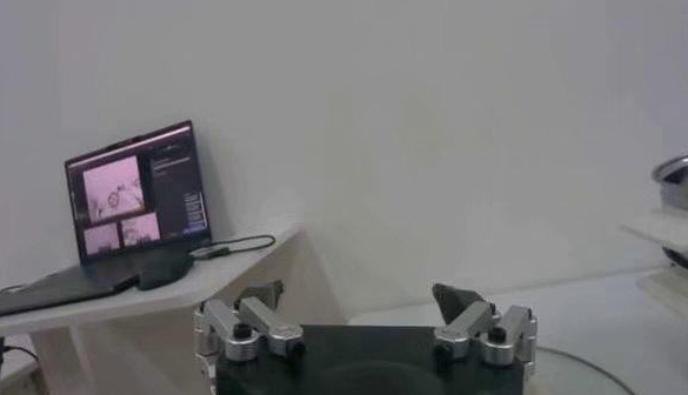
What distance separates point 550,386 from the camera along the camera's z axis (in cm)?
43.9

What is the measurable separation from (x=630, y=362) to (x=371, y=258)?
16.94 inches

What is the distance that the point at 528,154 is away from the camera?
0.666 m

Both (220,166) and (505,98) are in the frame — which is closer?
(505,98)

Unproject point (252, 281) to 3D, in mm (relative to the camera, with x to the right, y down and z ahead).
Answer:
(-200, 183, 843)

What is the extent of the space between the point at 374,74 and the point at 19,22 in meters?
0.913

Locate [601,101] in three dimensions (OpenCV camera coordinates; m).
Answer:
(0.417, -0.155, 0.626)

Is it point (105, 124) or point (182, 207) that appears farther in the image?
point (105, 124)

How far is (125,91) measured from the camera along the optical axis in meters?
0.893

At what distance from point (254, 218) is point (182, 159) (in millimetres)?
204

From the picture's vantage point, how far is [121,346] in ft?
3.137

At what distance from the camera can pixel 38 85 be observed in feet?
3.156

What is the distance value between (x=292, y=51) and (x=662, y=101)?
2.091 ft

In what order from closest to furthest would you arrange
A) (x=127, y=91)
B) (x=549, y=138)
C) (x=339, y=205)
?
(x=549, y=138)
(x=339, y=205)
(x=127, y=91)

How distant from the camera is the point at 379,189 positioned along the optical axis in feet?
2.447

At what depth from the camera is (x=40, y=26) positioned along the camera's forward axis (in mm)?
937

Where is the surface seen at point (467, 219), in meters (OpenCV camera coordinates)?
(0.224, 0.039, 0.705)

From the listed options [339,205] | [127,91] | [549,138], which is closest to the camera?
[549,138]

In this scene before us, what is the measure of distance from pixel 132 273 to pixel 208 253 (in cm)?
11.7

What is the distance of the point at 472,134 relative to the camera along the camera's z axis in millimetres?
688

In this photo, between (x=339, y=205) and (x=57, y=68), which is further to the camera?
(x=57, y=68)

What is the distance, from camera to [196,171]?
0.827 m

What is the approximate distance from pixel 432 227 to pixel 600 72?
0.372 m
